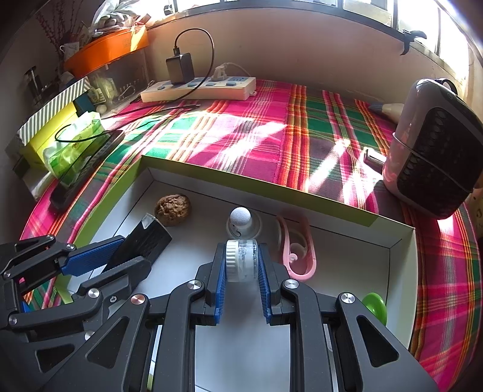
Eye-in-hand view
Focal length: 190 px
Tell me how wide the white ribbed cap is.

1.8 centimeters

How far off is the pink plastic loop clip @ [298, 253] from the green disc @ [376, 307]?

6.6 centimeters

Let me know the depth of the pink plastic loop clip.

11.6 centimeters

